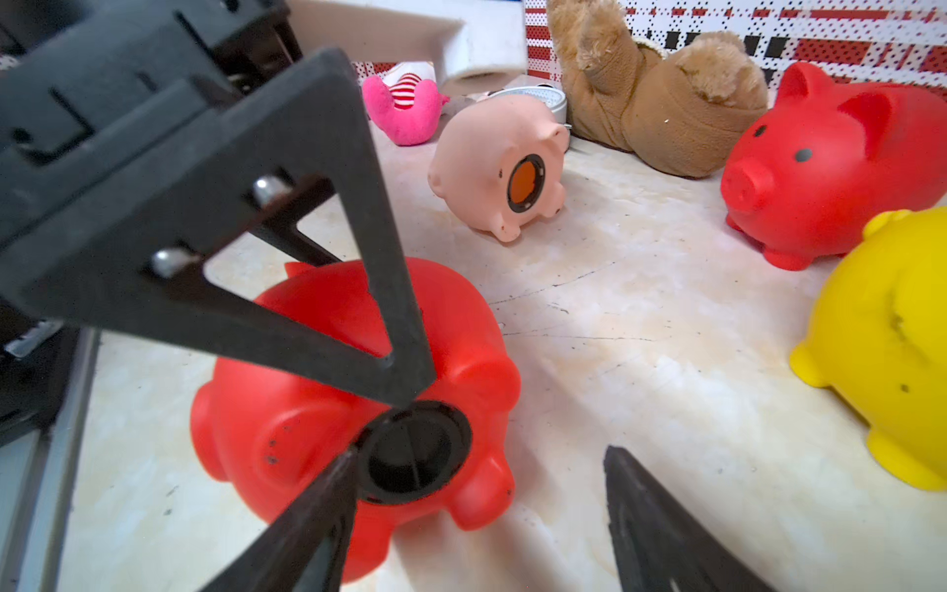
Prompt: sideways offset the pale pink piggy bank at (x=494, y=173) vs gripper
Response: Right: 0.5 in.

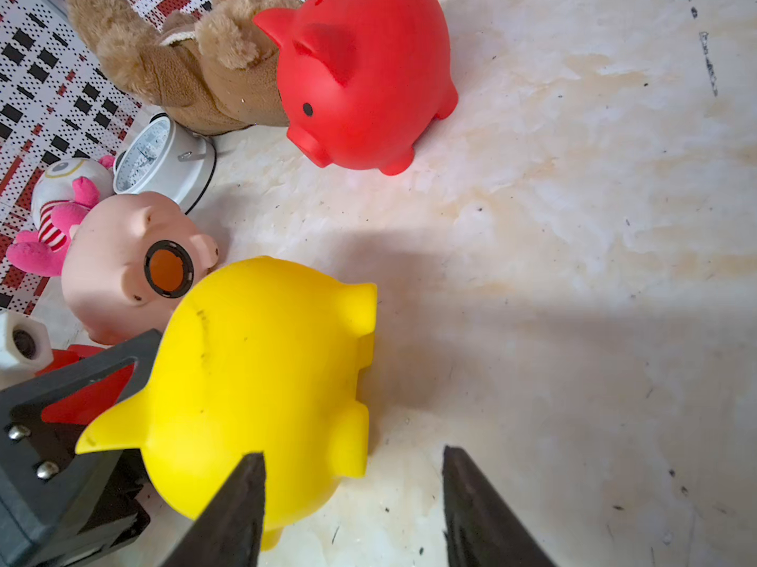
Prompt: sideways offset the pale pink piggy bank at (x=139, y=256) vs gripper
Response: Left: 6.3 in.

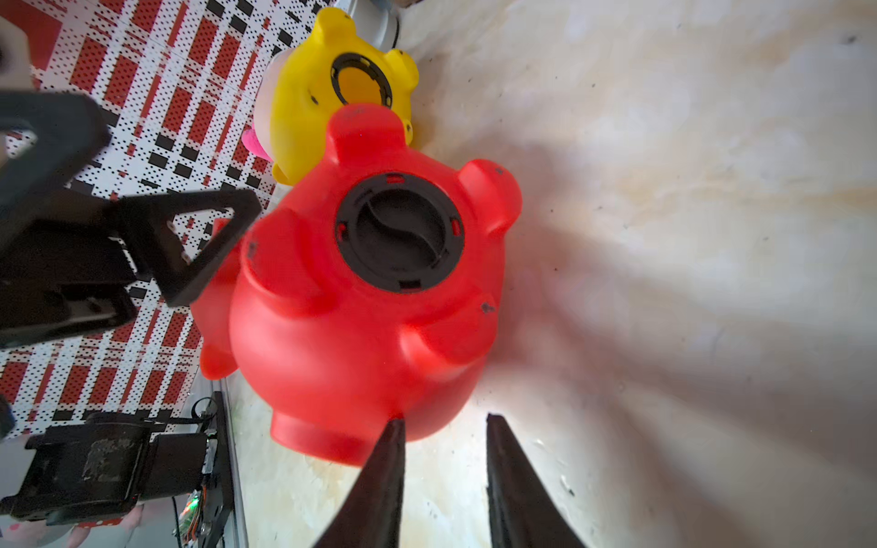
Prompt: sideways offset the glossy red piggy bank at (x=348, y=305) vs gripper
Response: Left: 1.1 in.

